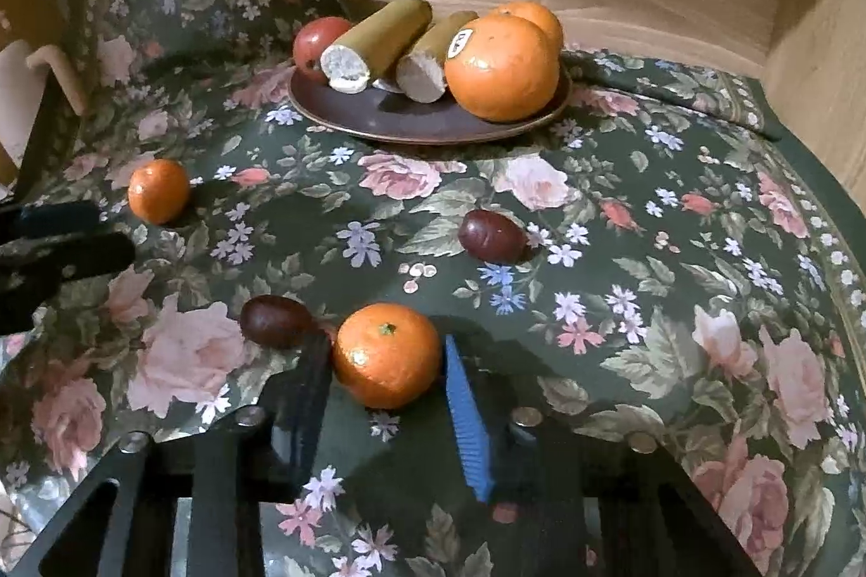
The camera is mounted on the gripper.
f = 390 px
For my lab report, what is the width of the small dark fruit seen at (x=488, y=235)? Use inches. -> 0.8 in
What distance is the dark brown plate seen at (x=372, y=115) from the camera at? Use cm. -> 22.8 cm
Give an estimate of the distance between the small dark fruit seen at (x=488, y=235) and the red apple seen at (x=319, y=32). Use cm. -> 18.0 cm
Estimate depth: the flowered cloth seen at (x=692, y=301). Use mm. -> 123 mm
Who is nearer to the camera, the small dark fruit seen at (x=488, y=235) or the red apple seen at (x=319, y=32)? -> The small dark fruit
